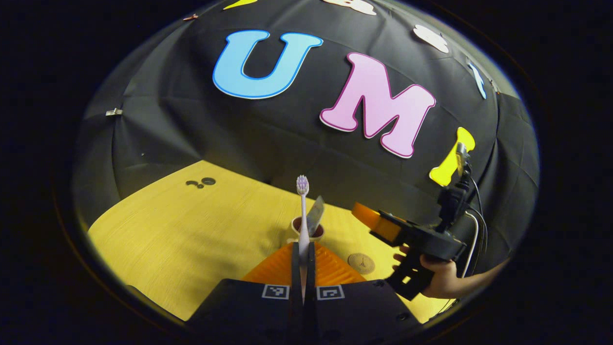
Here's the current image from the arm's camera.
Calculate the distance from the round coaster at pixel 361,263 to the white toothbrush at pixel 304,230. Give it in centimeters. They're about 33.4 cm apart.
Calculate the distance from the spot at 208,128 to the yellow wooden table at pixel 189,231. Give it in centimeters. They're about 39.9 cm apart.
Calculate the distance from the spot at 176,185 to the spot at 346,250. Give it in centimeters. They're about 56.1 cm apart.
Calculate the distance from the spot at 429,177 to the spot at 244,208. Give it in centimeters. They're about 70.4 cm apart.
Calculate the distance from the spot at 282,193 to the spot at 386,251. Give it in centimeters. They're about 44.6 cm apart.
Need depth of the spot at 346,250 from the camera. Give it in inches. Depth: 15.0 in.
